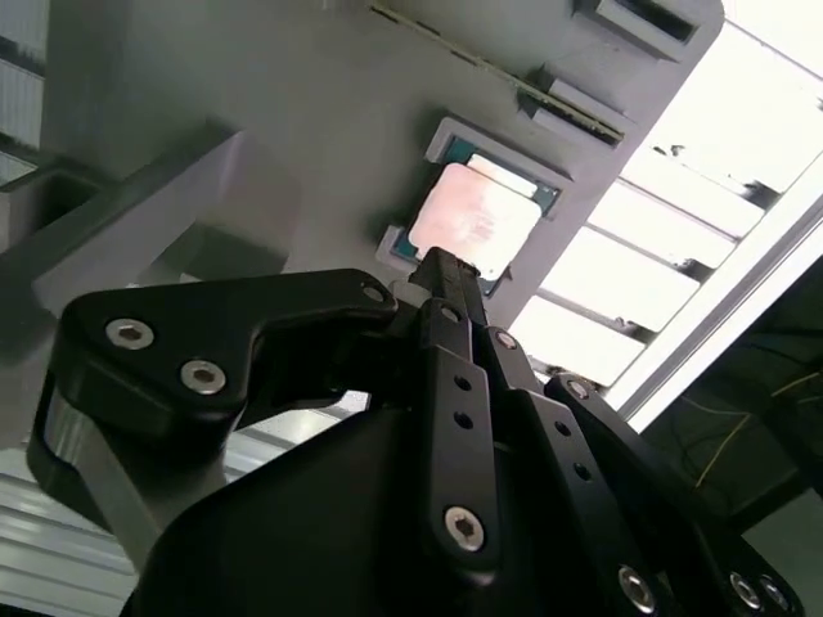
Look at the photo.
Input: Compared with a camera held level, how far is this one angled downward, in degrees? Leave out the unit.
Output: 57
